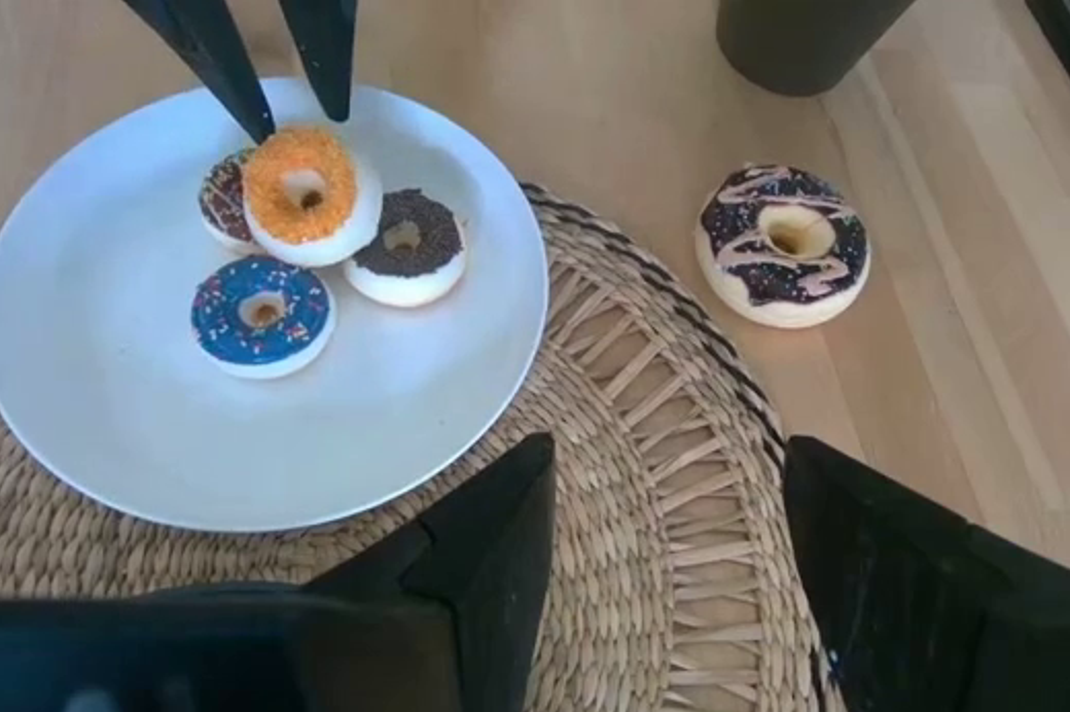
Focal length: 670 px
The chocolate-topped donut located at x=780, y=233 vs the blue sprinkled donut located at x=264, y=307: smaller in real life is the blue sprinkled donut.
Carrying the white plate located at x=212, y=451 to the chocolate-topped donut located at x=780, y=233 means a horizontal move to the right in the frame.
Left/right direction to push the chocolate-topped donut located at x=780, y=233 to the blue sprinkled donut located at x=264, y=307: left.
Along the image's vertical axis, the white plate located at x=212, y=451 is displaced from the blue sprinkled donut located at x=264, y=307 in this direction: down.
